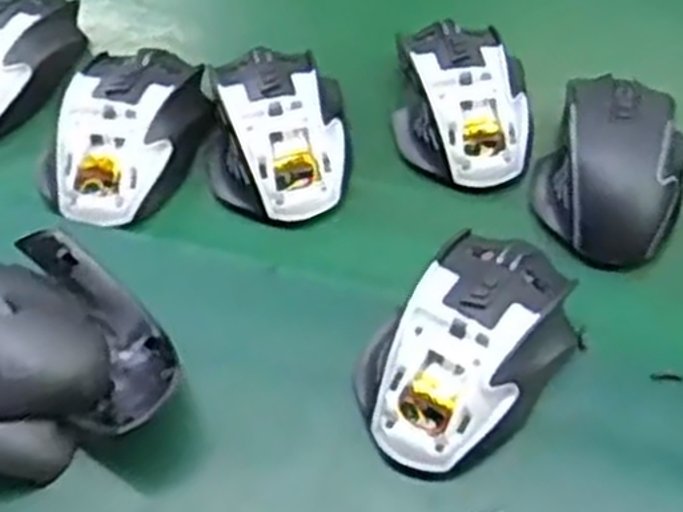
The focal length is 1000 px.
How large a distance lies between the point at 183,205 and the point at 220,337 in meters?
0.083

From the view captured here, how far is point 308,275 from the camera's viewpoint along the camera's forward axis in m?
0.490

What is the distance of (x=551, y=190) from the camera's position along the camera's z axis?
507 mm

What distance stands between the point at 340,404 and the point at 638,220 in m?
0.176

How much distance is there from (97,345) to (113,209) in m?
0.086

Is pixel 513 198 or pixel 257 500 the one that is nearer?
pixel 257 500

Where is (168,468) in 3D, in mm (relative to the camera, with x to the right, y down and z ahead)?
(-72, 88, 440)

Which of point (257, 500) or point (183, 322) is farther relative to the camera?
point (183, 322)

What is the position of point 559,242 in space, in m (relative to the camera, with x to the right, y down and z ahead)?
(0.110, -0.007, 0.500)

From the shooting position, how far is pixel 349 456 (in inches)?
17.08

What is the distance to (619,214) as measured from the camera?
1.621 feet

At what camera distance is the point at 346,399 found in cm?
44.5

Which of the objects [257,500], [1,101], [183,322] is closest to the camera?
[257,500]

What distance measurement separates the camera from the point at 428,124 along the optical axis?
526mm

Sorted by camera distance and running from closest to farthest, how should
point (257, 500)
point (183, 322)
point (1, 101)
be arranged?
point (257, 500) → point (183, 322) → point (1, 101)

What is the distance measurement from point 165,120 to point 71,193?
0.195 feet

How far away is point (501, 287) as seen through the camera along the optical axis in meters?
0.437

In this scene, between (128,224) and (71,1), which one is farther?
(71,1)

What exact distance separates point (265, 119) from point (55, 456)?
0.189m

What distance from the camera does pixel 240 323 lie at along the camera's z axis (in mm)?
475

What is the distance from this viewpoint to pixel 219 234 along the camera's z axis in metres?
0.508

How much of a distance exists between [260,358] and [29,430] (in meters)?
0.100

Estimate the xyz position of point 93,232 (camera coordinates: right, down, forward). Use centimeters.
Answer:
(-12.1, -1.3, 50.3)
